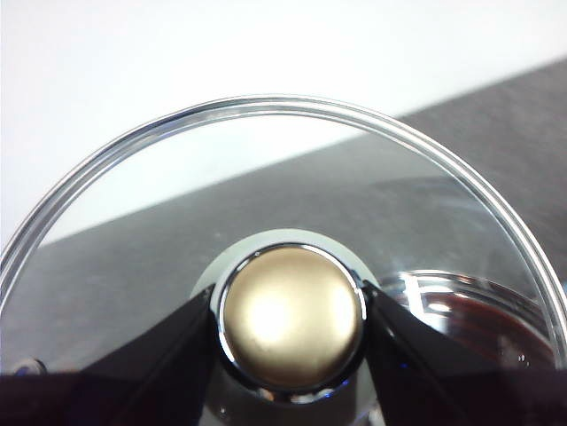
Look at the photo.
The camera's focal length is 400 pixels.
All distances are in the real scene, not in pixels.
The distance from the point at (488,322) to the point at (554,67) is 84.4 centimeters.
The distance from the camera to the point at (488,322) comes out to 33.8 centimeters.
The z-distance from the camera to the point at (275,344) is 9.9 centimeters.
